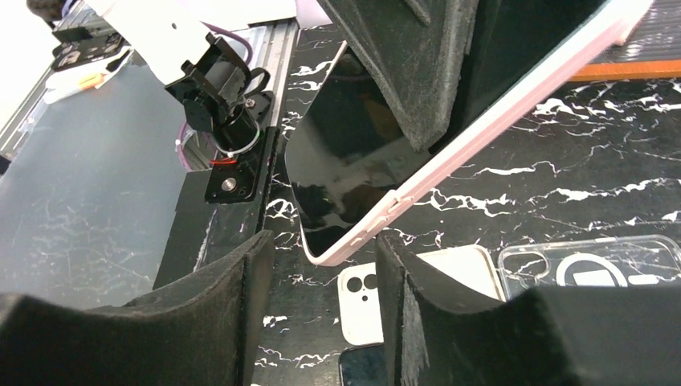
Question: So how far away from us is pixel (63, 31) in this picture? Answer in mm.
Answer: Along the camera's viewing axis, pixel (63, 31) is 778 mm out.

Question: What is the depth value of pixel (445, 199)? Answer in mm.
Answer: Relative to the camera, pixel (445, 199) sits at a depth of 387 mm.

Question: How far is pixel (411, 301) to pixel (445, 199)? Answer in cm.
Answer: distance from pixel (411, 301) to pixel (445, 199) is roughly 32.6 cm

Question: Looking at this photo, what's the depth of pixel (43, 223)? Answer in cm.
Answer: The estimated depth of pixel (43, 223) from the camera is 50.6 cm.

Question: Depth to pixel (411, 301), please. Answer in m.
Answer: In camera coordinates, pixel (411, 301) has a depth of 0.077 m.

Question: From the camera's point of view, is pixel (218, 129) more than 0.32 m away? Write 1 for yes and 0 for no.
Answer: 1

